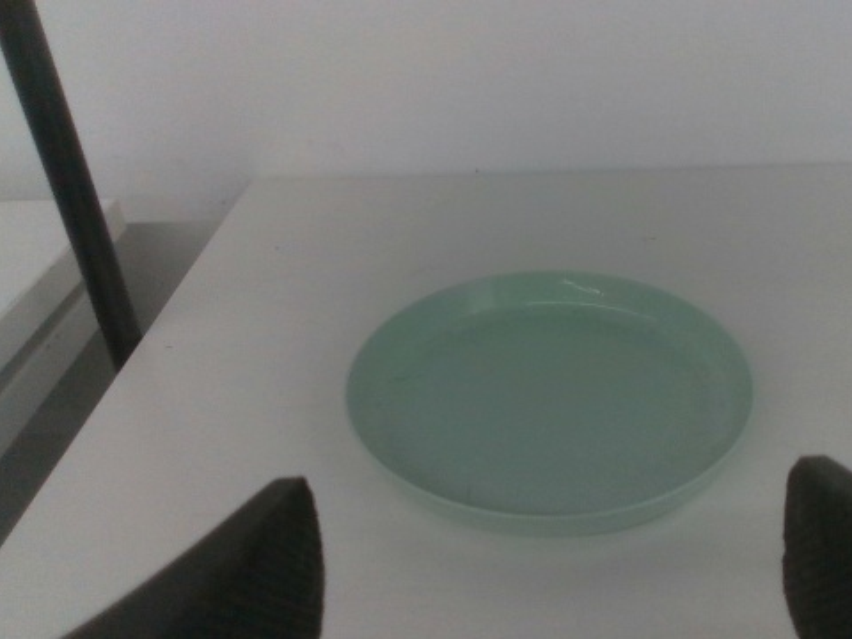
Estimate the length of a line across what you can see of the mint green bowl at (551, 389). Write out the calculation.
Actual span ≈ 18.3 cm
Edge pixels: (348, 402), (749, 402)
Span in pixels = 749 − 348 = 401 px
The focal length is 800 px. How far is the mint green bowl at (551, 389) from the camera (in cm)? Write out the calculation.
Distance from the camera = focal length × actual span / span in pixels = 800 × 18.3 / 401 = 36.5 cm
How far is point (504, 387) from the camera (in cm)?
39.3
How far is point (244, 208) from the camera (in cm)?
59.3
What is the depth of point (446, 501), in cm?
30.4
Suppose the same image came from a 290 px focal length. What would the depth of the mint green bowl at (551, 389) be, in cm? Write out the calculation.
Distance from the camera = focal length × actual span / span in pixels = 290 × 18.3 / 401 = 13.2 cm
